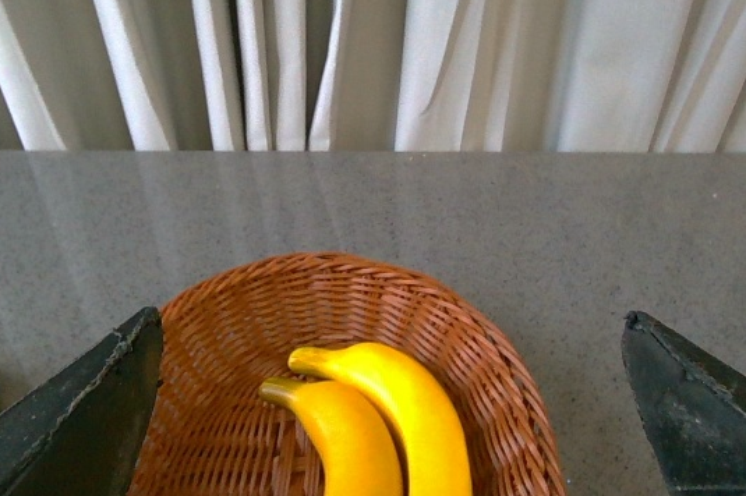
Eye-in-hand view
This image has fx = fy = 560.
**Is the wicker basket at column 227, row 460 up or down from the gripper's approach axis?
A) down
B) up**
A) down

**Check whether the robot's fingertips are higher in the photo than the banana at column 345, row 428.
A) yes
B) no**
A) yes

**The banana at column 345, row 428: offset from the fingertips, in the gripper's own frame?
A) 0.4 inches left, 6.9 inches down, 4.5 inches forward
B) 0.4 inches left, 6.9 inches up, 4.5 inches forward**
A) 0.4 inches left, 6.9 inches down, 4.5 inches forward

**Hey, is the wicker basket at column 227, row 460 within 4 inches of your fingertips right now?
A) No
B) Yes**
A) No

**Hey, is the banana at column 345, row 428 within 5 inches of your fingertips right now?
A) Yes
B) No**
B) No

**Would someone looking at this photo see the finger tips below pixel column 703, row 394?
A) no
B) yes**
A) no

